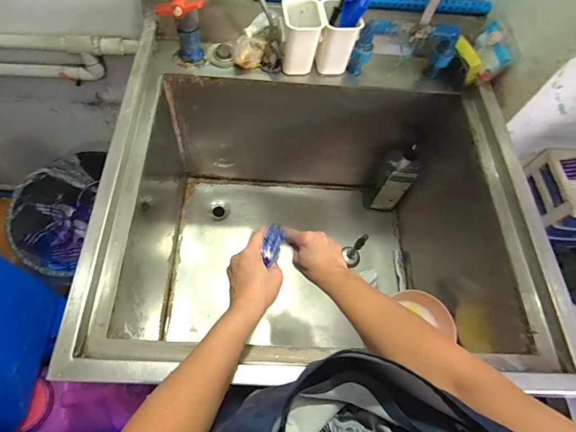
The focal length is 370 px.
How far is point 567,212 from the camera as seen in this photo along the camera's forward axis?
2.608 ft

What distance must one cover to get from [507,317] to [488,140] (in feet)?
1.075

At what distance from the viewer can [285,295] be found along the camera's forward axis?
3.028ft

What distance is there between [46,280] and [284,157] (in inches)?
28.37

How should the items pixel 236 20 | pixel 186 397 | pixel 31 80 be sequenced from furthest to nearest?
pixel 31 80
pixel 236 20
pixel 186 397

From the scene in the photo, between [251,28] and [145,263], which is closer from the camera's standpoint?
[251,28]

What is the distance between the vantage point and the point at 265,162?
1140 mm

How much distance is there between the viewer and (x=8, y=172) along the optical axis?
140.4 cm

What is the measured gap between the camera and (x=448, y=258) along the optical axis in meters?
1.012

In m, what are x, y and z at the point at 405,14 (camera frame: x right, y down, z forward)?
(0.239, -0.416, 0.773)

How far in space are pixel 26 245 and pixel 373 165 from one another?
3.065 ft

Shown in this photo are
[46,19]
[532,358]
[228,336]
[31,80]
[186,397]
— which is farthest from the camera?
[31,80]

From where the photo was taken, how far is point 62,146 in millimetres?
1246

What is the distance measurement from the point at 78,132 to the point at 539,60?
4.102 ft

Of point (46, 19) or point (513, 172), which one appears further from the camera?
point (46, 19)

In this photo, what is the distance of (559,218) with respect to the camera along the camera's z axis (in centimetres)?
81.2

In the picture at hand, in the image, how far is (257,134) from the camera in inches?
43.68

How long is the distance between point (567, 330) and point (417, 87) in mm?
533

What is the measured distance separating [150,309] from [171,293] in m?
0.063

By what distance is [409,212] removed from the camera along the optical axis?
3.452ft

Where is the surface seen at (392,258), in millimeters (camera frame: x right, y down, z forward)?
(288, 120, 1047)

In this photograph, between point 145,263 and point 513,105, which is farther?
point 145,263

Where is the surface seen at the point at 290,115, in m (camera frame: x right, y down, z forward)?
(0.004, -0.291, 1.062)
